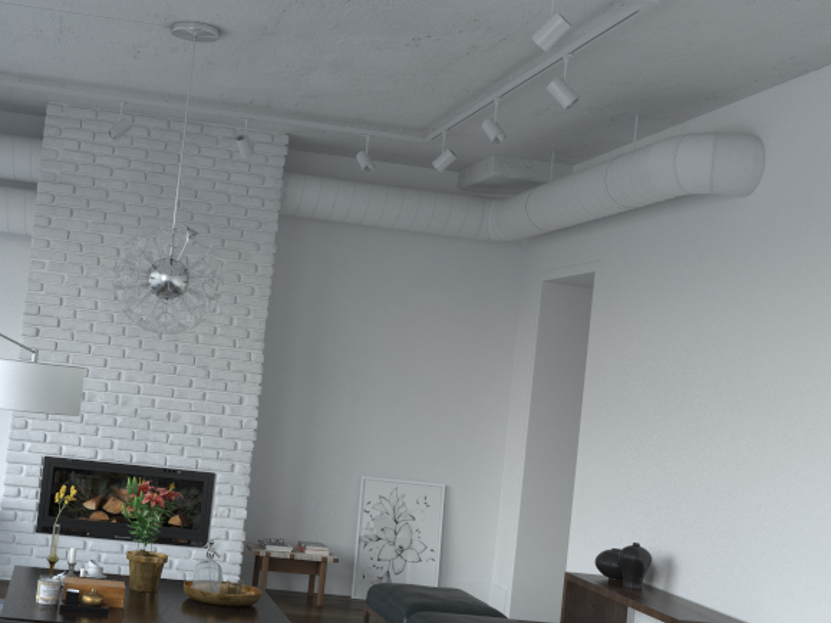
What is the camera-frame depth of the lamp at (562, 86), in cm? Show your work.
Edges: (563, 57), (571, 106)
Real span parallel to the image plane ~ 23.0 cm
Span in pixels = sqrt((571 - 563)**2 + (106 - 57)**2) = 50 px
Focal length ~ 1270 px
Distance from the camera = focal length * real span / span in pixels = 1270 * 23.0 / 50 = 584.2 cm
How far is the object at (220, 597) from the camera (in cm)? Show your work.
Edges: (185, 593), (262, 593)
Real span parallel to the image plane ~ 37.9 cm
Span in pixels = 262 - 185 = 77 px
Distance from the camera = focal length * real span / span in pixels = 1270 * 37.9 / 77 = 625.1 cm
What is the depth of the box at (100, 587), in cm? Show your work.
Edges: (64, 588), (125, 594)
Real span parallel to the image plane ~ 28.0 cm
Span in pixels = sqrt((125 - 64)**2 + (594 - 588)**2) = 61 px
Distance from the camera = focal length * real span / span in pixels = 1270 * 28.0 / 61 = 583.0 cm
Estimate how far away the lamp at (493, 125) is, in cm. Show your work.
Edges: (494, 99), (503, 142)
Real span parallel to the image plane ~ 23.6 cm
Span in pixels = sqrt((503 - 494)**2 + (142 - 99)**2) = 44 px
Distance from the camera = focal length * real span / span in pixels = 1270 * 23.6 / 44 = 681.2 cm
